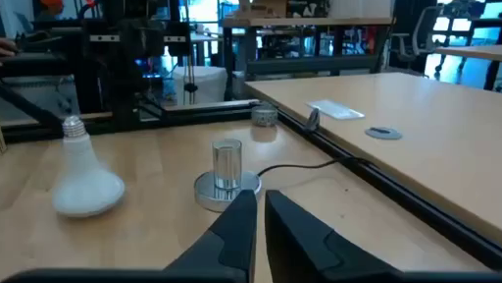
### If I wanted my jaws lined up with the bulb at (88, 193), how far would I slide sideways?
A. 18.5 cm left B. 18.5 cm right
A. 18.5 cm left

### distance from camera to the bulb at (88, 193)?
A. 39.9 cm B. 16.0 cm C. 25.2 cm D. 10.1 cm
A. 39.9 cm

